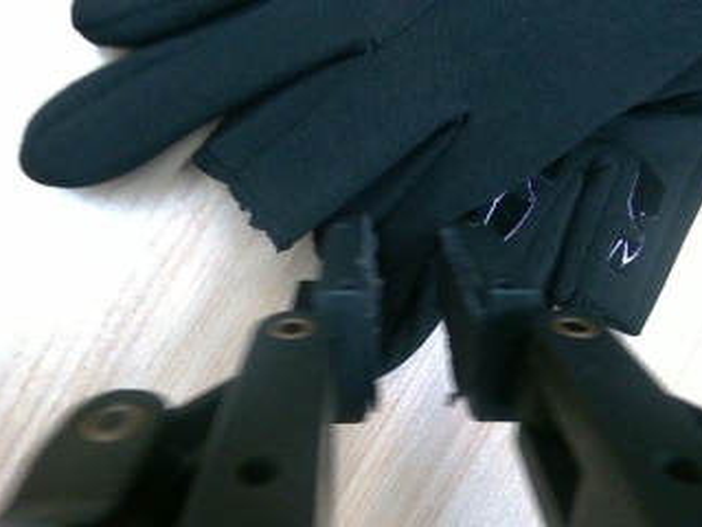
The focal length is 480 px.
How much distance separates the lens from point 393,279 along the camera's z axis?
0.331 feet

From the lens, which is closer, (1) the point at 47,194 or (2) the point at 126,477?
(2) the point at 126,477

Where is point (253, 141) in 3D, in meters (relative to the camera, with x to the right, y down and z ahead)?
(-0.022, -0.028, 0.110)

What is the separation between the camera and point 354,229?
96 mm

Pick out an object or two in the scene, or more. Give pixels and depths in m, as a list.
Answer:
- gloves [115, 121]: 0.106 m

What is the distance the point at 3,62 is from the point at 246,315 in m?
0.080

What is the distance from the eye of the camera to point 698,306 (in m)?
0.141

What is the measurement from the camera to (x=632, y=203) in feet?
0.399

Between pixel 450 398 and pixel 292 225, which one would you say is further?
pixel 450 398

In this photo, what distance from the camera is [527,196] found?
0.117 m

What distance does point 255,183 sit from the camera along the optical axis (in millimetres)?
108

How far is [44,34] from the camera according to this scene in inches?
4.43

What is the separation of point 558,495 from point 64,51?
0.443 feet

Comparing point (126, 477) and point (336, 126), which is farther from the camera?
point (336, 126)

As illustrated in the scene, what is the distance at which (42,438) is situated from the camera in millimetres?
114

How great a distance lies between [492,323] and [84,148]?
93 mm

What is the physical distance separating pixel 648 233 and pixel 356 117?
0.273 ft

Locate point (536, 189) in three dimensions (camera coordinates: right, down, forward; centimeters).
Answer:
(4.6, -1.8, 11.7)
